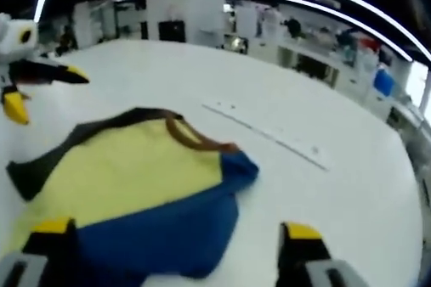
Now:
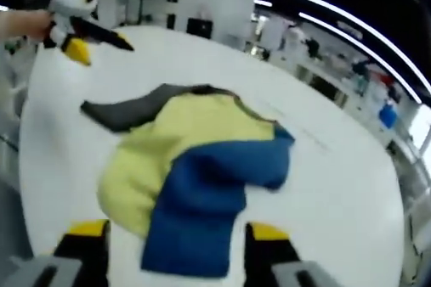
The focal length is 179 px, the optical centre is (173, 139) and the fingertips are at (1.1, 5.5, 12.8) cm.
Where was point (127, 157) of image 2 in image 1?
[22, 236]
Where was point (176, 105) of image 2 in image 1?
[78, 157]
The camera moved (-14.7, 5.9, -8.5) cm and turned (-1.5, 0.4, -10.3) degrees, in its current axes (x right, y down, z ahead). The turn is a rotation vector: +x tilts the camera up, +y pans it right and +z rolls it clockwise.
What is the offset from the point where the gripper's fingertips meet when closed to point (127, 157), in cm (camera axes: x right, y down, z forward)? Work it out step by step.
Match in image 1: (22, 236)
Lens distortion: too large to triangulate
Depth by eye: about 21.7 cm
Right of the camera: about -5.7 cm
Down from the camera: about 2.3 cm
Offset = (right, down, depth) - fingertips = (-5.7, 2.3, 21.7) - (1.1, 5.5, 12.8) = (-6.8, -3.2, 8.9) cm
Would the fingertips close on that exact spot? no
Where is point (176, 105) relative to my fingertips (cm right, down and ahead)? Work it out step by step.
Match in image 1: (78, 157)
Lens distortion: too large to triangulate
Depth by eye: about 29.8 cm
Right of the camera = (x - centre x) * depth / focal length = (176 - 173) * 29.8 / 179 = 0.5 cm
Down from the camera = (y - centre y) * depth / focal length = (105 - 139) * 29.8 / 179 = -5.7 cm
Offset = (right, down, depth) - fingertips = (0.5, -5.7, 29.8) - (1.1, 5.5, 12.8) = (-0.6, -11.2, 17.0) cm
Would the fingertips close on that exact spot? no
